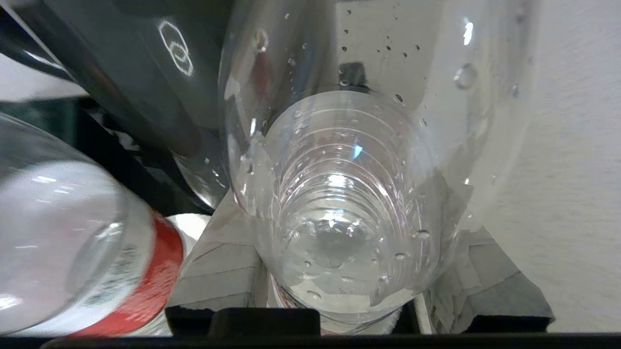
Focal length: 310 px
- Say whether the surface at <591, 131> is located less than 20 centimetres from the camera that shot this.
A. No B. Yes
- A.
